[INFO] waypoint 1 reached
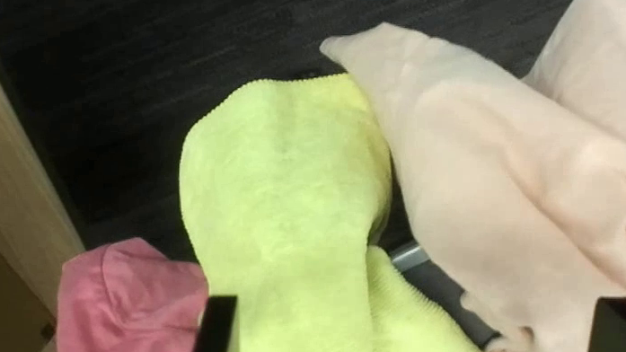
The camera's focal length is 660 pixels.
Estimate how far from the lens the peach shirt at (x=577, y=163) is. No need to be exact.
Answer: 10 in.
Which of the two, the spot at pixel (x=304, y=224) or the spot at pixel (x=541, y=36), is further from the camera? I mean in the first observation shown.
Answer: The spot at pixel (x=541, y=36).
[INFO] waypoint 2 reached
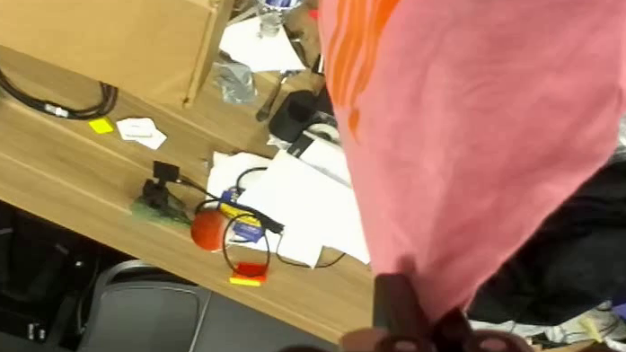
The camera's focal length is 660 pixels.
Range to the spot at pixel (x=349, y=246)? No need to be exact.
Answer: 49 in.
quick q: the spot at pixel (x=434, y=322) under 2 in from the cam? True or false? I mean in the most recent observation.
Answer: False.
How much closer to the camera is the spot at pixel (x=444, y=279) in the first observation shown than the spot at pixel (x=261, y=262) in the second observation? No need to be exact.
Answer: 43 in.
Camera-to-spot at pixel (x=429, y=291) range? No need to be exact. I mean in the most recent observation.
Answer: 6 in.
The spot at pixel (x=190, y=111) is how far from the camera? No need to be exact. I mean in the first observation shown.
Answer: 53 in.
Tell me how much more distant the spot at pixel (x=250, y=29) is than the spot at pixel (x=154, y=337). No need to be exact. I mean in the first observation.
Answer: 39 in.
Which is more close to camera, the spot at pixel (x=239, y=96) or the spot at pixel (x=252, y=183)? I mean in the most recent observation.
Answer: The spot at pixel (x=239, y=96).
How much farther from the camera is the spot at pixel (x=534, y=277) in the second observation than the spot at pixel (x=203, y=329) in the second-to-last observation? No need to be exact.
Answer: 30 in.
